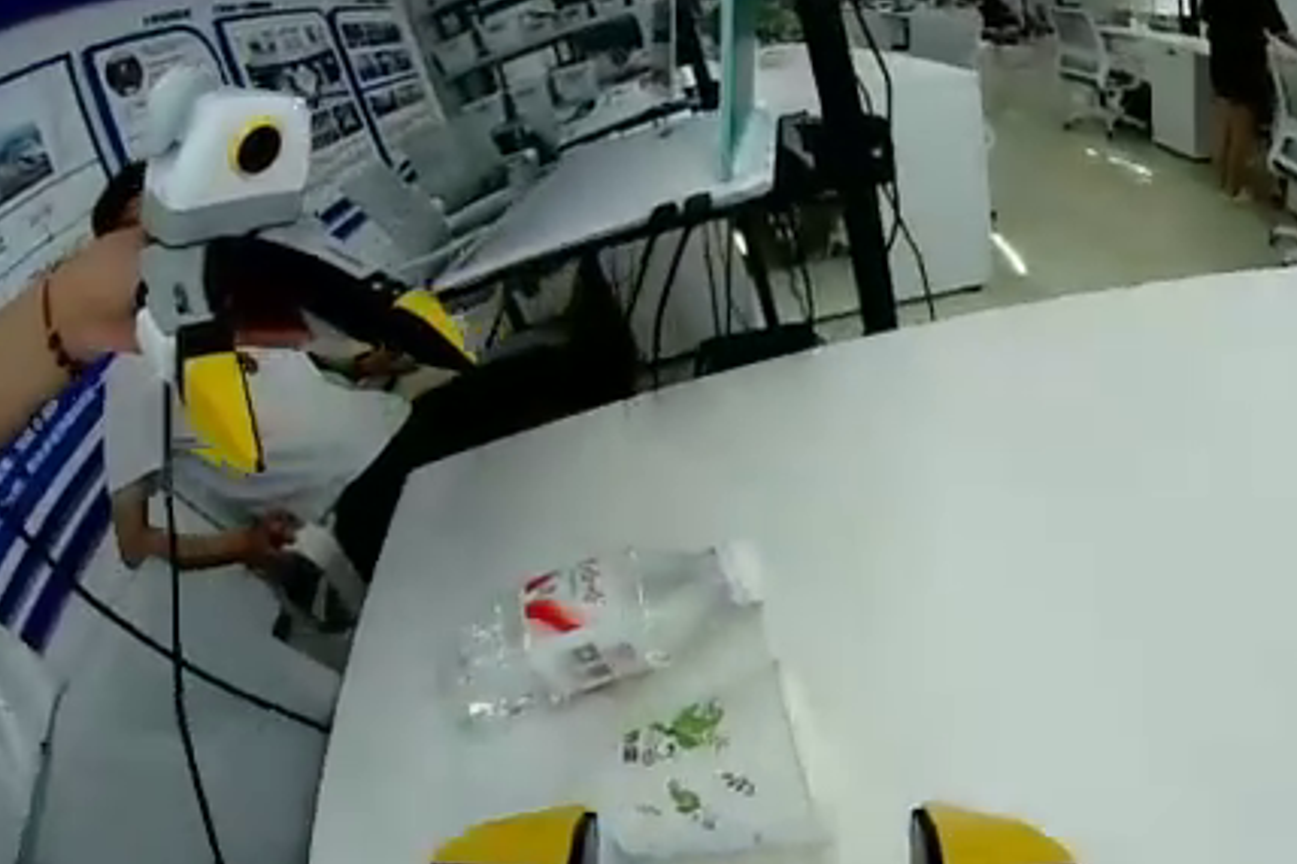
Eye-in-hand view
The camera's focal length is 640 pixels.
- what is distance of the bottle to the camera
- ~27.9 cm
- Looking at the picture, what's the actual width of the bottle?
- ~5.9 cm
